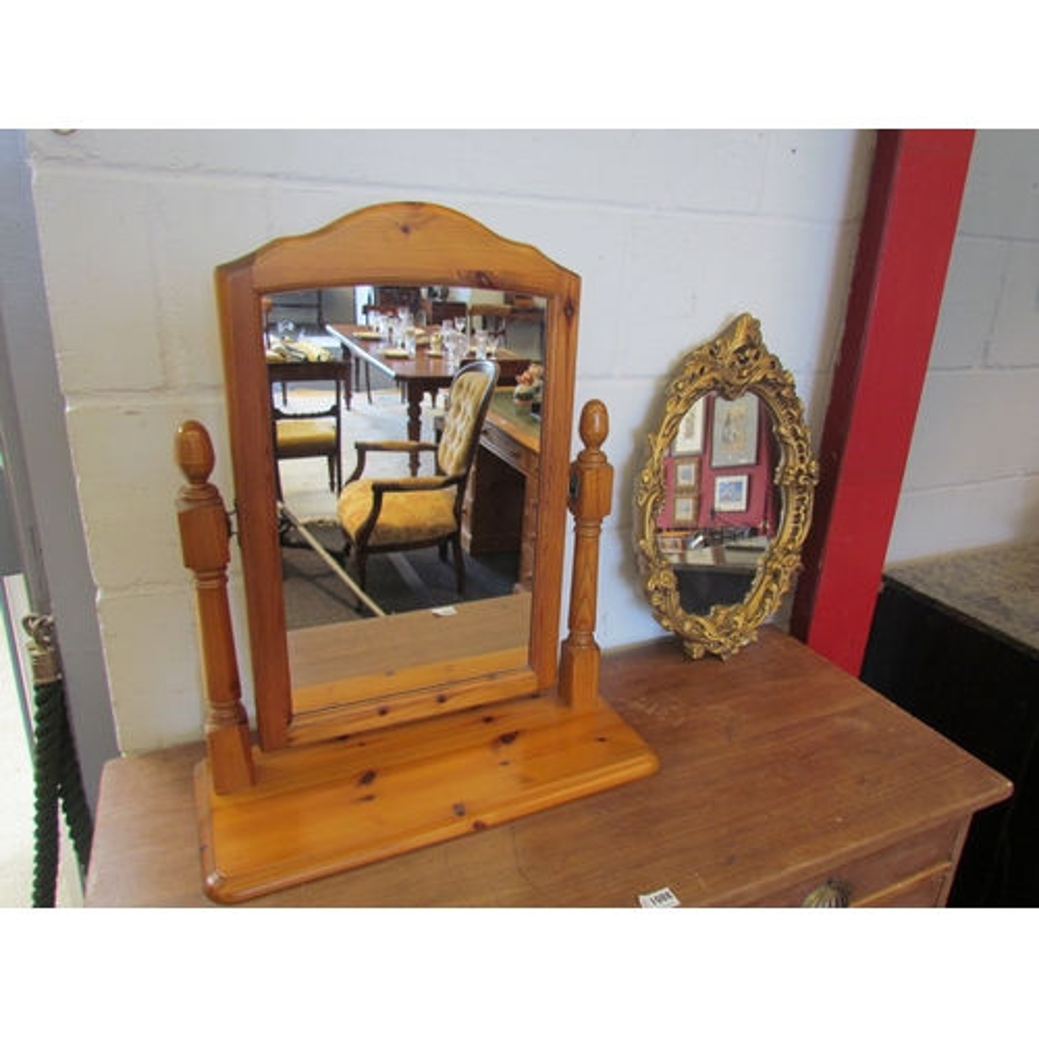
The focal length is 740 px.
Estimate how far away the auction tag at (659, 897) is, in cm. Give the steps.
Edges: (637, 899), (678, 898)
True size ≈ 3.8 cm
Size in the image = √((678 − 637)² + (899 − 898)²) = 41 px
Depth = focal length × true size / size in the image = 740 × 3.8 / 41 = 68.6 cm
